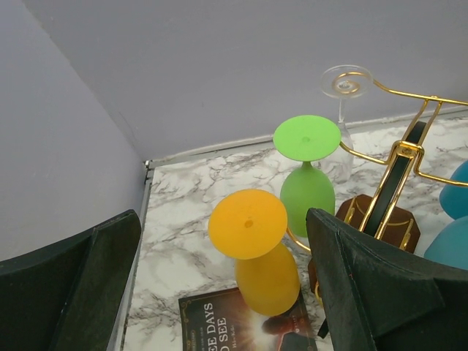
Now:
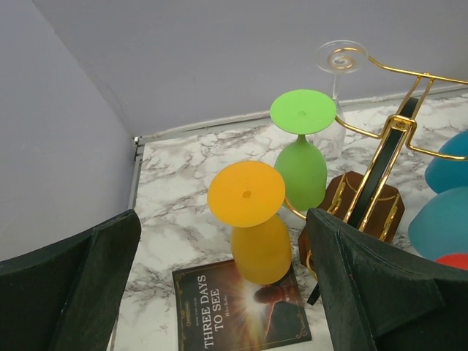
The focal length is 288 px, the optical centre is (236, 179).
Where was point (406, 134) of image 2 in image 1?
[414, 161]
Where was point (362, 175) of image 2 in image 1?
[371, 200]
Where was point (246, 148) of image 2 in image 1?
[254, 171]
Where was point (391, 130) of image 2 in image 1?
[397, 157]
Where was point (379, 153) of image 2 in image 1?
[386, 178]
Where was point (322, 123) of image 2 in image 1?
[326, 149]
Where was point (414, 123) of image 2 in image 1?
[422, 150]
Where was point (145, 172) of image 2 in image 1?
[155, 196]
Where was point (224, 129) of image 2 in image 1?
[233, 152]
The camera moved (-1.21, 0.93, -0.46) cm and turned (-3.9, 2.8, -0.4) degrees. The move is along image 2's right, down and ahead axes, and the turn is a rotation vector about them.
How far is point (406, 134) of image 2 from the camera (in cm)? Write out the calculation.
Same point in image 1: (414, 161)
Lens distortion: small
Corrected for the turn = (414, 161) rotated by (3.9, -2.8, 0.4) degrees = (396, 143)
Parallax in x = 396 - 406 = -10 px
Pixels from centre = 396 - 236 = 160 px
Depth = (focal length * move right - pixels from centre * move ahead) / parallax = (288 * (-1.21) - 160 * (-0.46)) / (-10) = (-348.48 - (-73.6)) / (-10) = -274.88 / (-10) = 27.5 cm
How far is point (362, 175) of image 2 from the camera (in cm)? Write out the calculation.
Same point in image 1: (371, 200)
Lens distortion: small
Corrected for the turn = (371, 200) rotated by (3.9, -2.8, 0.4) degrees = (354, 181)
Parallax in x = 354 - 362 = -8 px, too small to triangulate
Depth: about 56.4 cm
